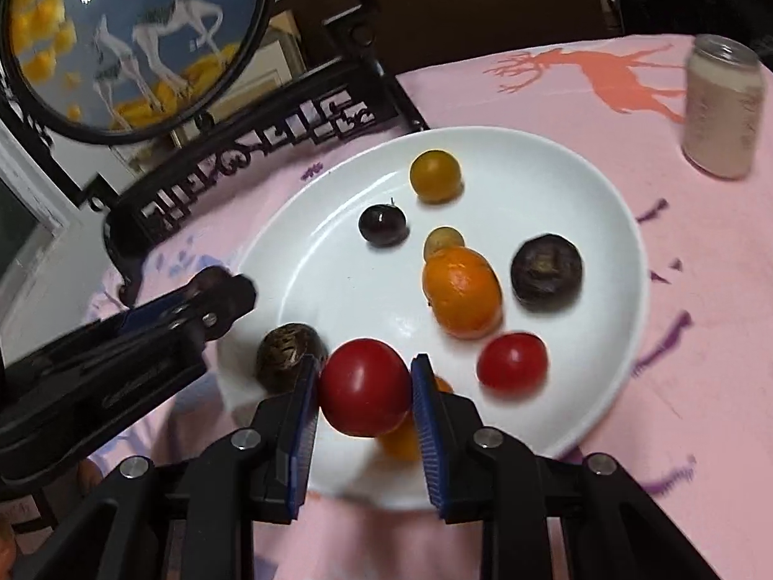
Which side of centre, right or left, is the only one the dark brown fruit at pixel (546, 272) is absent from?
left
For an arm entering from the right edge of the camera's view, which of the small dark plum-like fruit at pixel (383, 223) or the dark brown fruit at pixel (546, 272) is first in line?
the dark brown fruit
